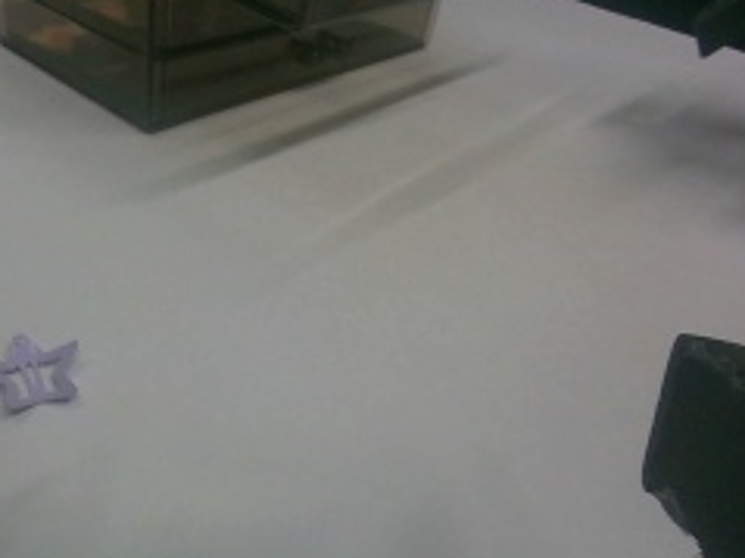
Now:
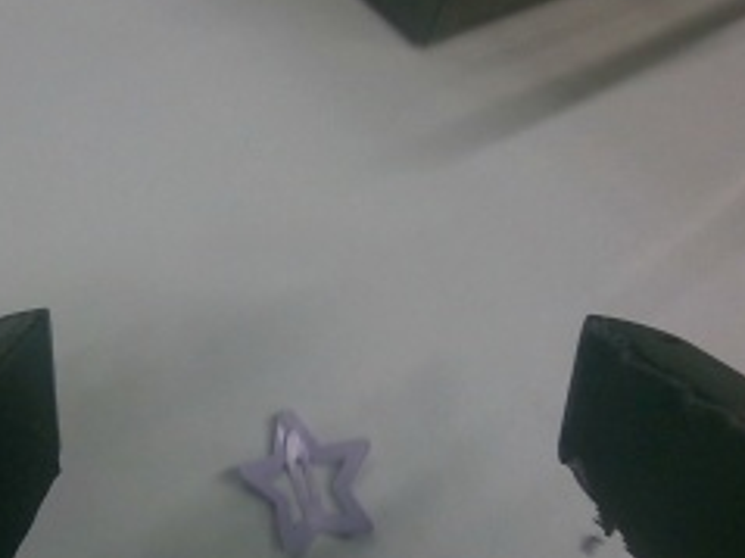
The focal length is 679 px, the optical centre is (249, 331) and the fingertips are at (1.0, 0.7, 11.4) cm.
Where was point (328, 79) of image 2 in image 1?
[75, 157]
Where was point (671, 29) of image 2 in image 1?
[343, 111]
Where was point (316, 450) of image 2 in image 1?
[41, 355]
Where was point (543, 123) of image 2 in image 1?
[236, 170]
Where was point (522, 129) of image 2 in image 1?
[221, 174]
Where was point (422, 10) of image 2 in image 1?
[143, 109]
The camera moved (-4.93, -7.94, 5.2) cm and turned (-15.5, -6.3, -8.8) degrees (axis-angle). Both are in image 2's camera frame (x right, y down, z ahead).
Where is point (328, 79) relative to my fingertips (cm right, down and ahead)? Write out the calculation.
In image 1: (75, 157)
Lens distortion: small
Without the rotation = (75, 157) rotated by (15.5, 6.3, 8.8) degrees = (183, -75)
Disparity in y = -75 − 79 = -154 px
Pixels from centre = -75 − 331 = -406 px
Depth = (focal length × move down − pixels from centre × move ahead) / disparity = (679 × (-7.94) − (-406) × 5.2) / (-154) = (-5391.26 − (-2111.2)) / (-154) = -3280.06 / (-154) = 21.3 cm
Right of the camera = (x − centre x) × depth / focal length = (328 − 249) × 21.3 / 679 = 2.5 cm
Down from the camera = (y − centre y) × depth / focal length = (79 − 331) × 21.3 / 679 = -7.9 cm
Offset = (right, down, depth) − fingertips = (2.5, -7.9, 21.3) − (1.0, 0.7, 11.4) = (1.5, -8.6, 9.9) cm
If I closed now, would that point be between the fingertips? no
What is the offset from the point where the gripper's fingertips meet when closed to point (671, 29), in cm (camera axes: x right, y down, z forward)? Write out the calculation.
In image 1: (343, 111)
Lens distortion: small
Without the rotation = (343, 111) rotated by (15.5, 6.3, 8.8) degrees = (494, -99)
Disparity in x = 494 − 671 = -177 px
Pixels from centre = 494 − 249 = 245 px
Depth = (focal length × move right − pixels from centre × move ahead) / disparity = (679 × (-4.93) − 245 × 5.2) / (-177) = (-3347.47 − 1274) / (-177) = -4621.47 / (-177) = 26.1 cm
Right of the camera ≈ 16.4 cm
Down from the camera ≈ -11.7 cm
Offset = (right, down, depth) − fingertips = (16.4, -11.7, 26.1) − (1.0, 0.7, 11.4) = (15.4, -12.4, 14.7) cm
If I closed now, would that point be between the fingertips? no
